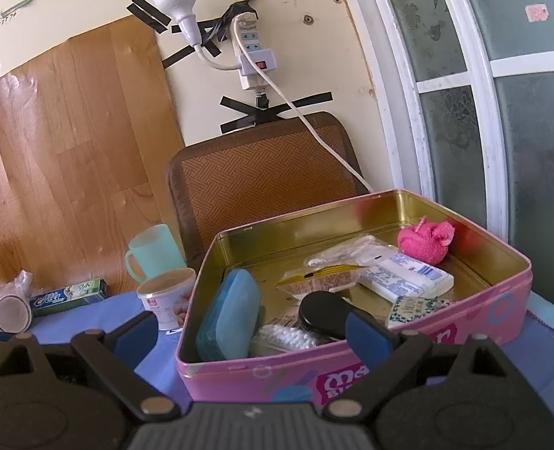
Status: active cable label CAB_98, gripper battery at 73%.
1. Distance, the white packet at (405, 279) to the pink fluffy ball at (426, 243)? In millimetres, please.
about 54 mm
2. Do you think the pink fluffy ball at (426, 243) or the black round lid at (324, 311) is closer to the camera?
the black round lid
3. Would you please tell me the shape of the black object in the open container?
It is round and looks like a flat disc.
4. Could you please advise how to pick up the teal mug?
Please grip it gently by its handle or around its body, and keep it upright in case it isn't empty.
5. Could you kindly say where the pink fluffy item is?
It is inside the large open container, next to a white and blue packet.
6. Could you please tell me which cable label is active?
It is CAB_98.
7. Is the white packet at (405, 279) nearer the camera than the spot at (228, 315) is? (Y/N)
N
